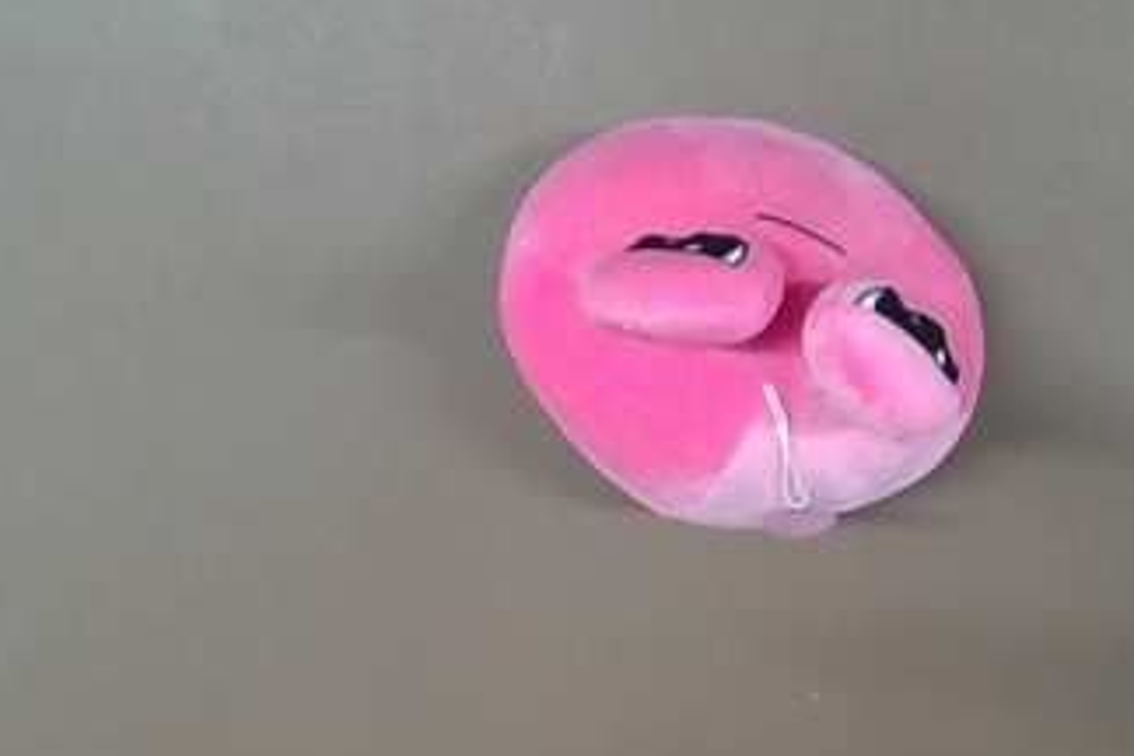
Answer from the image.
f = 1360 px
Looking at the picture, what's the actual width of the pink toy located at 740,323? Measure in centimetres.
17.2 cm

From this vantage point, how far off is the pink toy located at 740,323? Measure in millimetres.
407 mm

